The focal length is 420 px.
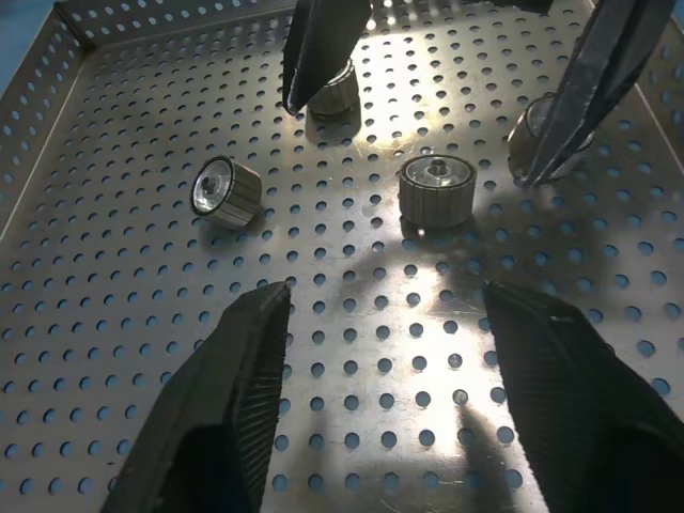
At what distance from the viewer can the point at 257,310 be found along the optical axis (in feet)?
0.272

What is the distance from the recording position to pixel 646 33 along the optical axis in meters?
0.093

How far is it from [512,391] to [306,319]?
119 millimetres

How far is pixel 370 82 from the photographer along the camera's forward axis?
26.9cm

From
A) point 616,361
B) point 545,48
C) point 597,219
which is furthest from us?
point 545,48

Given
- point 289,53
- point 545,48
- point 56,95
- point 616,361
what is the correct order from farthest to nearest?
1. point 56,95
2. point 545,48
3. point 289,53
4. point 616,361

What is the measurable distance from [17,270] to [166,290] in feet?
0.362

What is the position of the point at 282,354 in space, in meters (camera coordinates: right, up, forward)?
(-0.013, -0.021, 0.093)

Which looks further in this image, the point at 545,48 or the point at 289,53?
the point at 545,48

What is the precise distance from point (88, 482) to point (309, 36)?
0.204 meters

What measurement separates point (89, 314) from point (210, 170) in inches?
4.05

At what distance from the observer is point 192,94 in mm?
301

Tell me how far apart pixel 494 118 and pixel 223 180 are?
15.2 cm

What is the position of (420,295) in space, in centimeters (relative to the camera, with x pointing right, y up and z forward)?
(3.5, -1.6, 19.2)

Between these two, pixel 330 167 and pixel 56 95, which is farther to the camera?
pixel 56 95

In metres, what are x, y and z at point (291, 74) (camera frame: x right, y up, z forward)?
(-0.016, 0.057, 0.130)

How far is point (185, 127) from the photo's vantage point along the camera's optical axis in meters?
0.286

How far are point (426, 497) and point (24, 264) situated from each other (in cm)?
26.4

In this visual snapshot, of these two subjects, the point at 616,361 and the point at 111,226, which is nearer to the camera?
the point at 616,361

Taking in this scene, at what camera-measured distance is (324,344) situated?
0.191 meters

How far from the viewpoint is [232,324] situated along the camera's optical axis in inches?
3.09

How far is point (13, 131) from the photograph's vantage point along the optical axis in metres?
0.301

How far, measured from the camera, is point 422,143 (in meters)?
0.235
